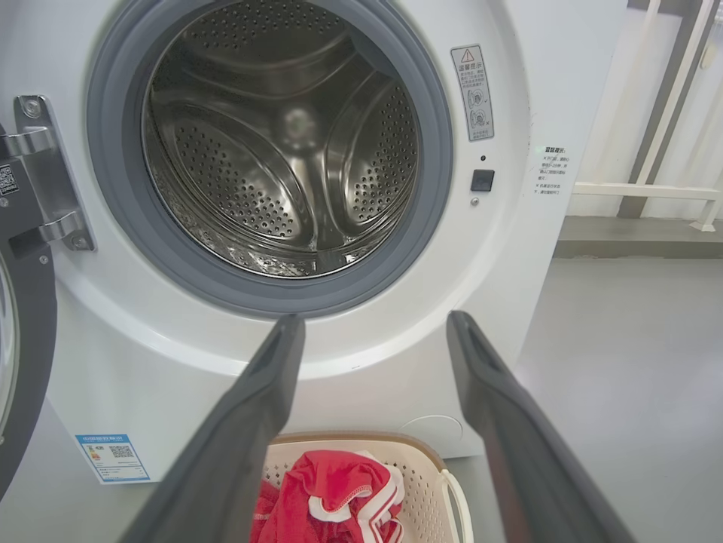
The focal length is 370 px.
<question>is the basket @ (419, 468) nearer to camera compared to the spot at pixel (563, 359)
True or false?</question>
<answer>true</answer>
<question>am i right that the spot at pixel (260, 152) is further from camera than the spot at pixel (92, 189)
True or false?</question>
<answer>true</answer>
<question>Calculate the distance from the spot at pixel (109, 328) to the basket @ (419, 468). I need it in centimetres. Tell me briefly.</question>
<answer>Somewhere around 39.5 centimeters.</answer>
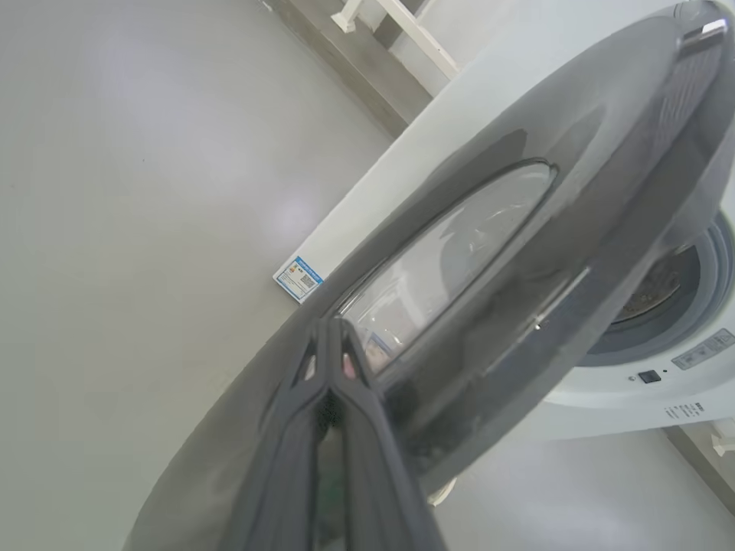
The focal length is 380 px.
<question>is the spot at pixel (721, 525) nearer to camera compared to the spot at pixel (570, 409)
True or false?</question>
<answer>false</answer>
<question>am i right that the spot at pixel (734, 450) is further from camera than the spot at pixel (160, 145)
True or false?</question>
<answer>true</answer>
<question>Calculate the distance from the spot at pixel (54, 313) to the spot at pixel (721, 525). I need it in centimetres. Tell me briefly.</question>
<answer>Somewhere around 239.8 centimeters.</answer>
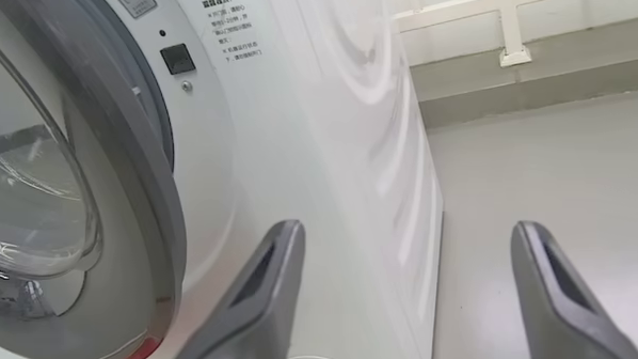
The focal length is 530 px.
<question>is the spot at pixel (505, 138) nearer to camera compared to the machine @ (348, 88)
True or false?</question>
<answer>false</answer>
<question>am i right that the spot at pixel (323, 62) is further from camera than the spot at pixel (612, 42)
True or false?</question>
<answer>false</answer>
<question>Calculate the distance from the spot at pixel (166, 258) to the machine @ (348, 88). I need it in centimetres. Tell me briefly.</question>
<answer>Somewhere around 22.6 centimeters.</answer>
